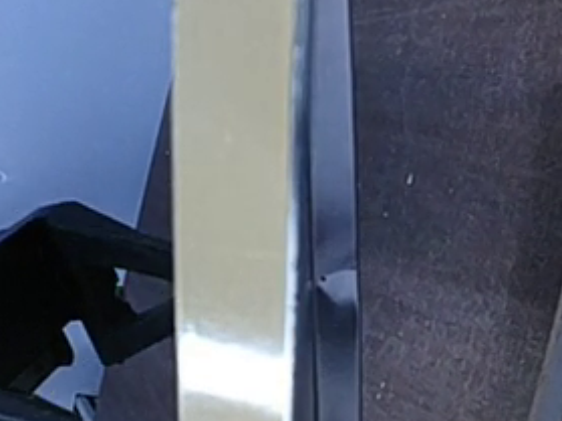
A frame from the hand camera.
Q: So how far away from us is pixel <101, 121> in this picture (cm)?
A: Around 66.2 centimeters.
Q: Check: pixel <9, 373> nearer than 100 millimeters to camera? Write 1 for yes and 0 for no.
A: 0
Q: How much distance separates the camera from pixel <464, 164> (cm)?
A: Approximately 28.2 centimeters.
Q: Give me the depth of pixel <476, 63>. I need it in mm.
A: Close to 284 millimeters.
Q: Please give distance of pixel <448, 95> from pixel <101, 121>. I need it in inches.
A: 17.5 inches
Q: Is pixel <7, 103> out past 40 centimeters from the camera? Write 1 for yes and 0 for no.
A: 1
